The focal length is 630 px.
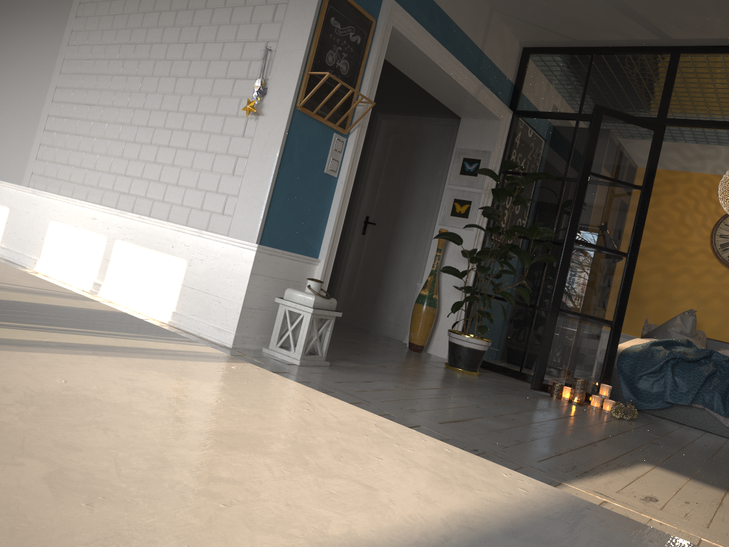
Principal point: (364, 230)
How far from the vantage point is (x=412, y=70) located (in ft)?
16.4

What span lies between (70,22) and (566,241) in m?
4.39

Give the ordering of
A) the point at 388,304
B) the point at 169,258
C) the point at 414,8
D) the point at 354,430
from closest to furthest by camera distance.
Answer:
the point at 354,430
the point at 169,258
the point at 414,8
the point at 388,304

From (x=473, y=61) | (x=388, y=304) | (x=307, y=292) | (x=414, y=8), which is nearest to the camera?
(x=307, y=292)

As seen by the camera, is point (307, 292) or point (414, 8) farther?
point (414, 8)

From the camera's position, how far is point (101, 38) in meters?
4.86

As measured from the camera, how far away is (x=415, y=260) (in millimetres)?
6445

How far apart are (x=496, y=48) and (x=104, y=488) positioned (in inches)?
225

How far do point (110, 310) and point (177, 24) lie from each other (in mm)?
4171

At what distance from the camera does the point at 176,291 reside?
3862 millimetres

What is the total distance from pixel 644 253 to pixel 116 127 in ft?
19.8

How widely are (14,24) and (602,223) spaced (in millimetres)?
5484

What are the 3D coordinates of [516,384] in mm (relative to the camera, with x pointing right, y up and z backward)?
(1217, -1236, -5042)

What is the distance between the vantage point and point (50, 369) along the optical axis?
0.34m

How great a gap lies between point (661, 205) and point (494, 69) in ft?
10.8

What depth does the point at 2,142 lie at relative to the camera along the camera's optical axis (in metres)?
5.48

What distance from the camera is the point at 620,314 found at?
16.5 ft

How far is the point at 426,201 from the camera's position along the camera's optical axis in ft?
21.3

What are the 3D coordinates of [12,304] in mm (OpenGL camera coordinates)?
(-278, -58, -498)

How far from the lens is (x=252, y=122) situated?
3737mm

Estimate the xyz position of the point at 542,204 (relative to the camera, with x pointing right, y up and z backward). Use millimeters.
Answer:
(1579, 227, -5577)

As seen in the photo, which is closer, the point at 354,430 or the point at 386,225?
the point at 354,430

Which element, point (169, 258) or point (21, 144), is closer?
point (169, 258)
